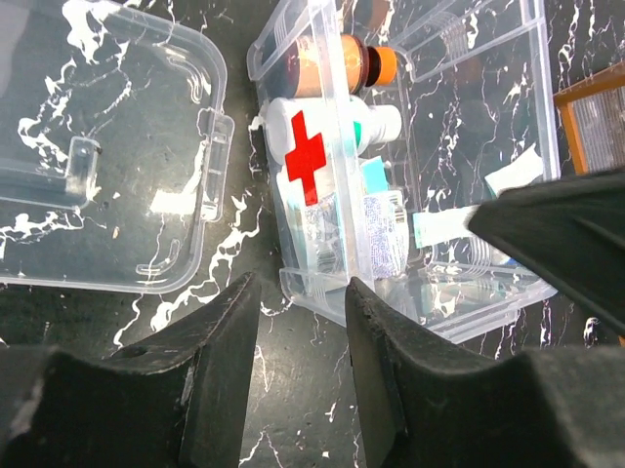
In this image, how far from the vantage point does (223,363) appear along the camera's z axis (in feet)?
0.298

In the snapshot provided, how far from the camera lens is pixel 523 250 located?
0.138 metres

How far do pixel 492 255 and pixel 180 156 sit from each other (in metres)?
0.243

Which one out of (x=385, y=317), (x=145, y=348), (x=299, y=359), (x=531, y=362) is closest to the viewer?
(x=531, y=362)

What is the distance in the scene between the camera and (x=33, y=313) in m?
0.227

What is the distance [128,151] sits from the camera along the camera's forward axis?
24.9cm

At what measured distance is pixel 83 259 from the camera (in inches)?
9.37

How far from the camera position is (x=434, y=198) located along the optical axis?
363 millimetres

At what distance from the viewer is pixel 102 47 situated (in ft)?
0.794

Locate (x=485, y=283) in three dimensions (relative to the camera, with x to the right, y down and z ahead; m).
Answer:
(0.127, 0.033, 0.269)

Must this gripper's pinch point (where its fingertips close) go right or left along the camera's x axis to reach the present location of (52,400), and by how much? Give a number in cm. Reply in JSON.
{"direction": "left", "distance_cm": 2.3}

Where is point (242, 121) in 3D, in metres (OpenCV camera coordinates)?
(-0.046, -0.085, 0.283)

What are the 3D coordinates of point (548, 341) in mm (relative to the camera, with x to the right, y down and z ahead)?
(282, 122, 439)

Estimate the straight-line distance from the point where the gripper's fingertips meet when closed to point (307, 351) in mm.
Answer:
173

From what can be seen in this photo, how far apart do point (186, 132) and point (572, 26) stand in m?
0.488

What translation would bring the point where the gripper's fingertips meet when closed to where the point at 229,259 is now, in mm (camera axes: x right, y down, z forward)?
(-54, -2, 129)

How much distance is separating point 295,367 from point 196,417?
0.241 metres

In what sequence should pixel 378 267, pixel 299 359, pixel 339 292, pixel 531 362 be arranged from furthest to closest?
1. pixel 299 359
2. pixel 378 267
3. pixel 339 292
4. pixel 531 362

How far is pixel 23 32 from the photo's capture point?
0.736 ft

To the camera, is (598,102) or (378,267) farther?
(598,102)

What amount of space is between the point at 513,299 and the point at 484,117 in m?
0.145

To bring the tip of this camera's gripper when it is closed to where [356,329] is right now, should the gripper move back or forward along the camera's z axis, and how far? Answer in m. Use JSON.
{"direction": "back", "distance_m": 0.034}

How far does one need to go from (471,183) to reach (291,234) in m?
0.169

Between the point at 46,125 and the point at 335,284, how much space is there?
0.198 m

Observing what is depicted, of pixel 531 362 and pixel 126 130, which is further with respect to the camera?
pixel 126 130

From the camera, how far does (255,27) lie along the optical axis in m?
0.287

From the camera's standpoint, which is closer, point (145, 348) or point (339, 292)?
point (145, 348)
